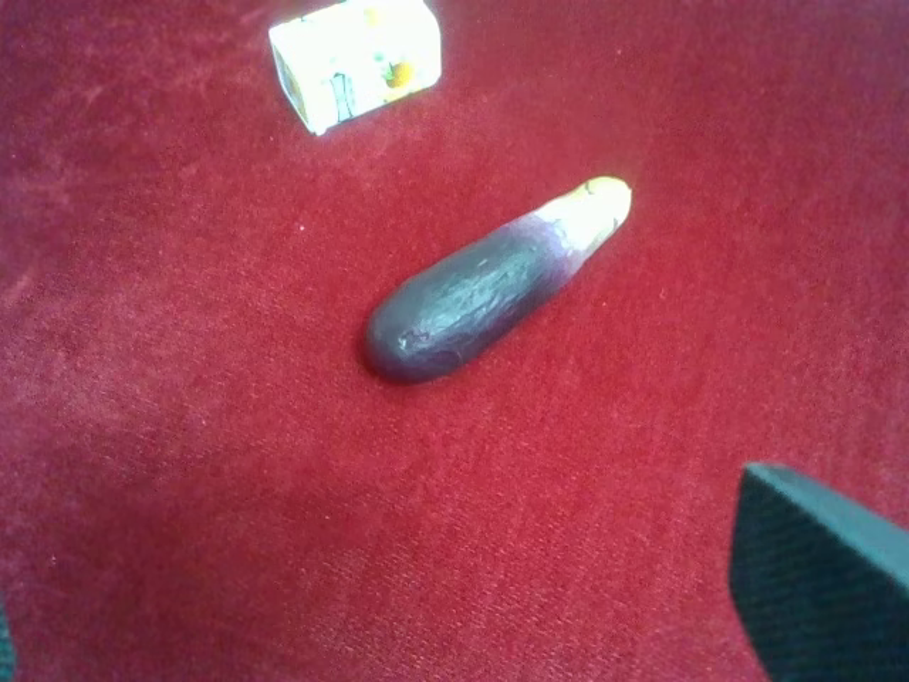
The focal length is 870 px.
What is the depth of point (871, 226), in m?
0.429
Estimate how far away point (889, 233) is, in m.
0.427
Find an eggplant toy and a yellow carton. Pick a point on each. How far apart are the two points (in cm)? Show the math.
Eggplant toy: at (492, 291), depth ≈ 36.6 cm
Yellow carton: at (355, 57), depth ≈ 43.5 cm
Gap in the image plane ≈ 13.8 cm
Depth gap = 43.5 - 36.6 = 6.9 cm
Total distance = sqrt(gap in the image plane^2 + depth gap^2) = sqrt(13.8^2 + 6.9^2) = 15.4 cm
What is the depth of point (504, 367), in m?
0.392
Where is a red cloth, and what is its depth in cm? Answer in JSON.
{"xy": [171, 426], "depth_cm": 38.0}
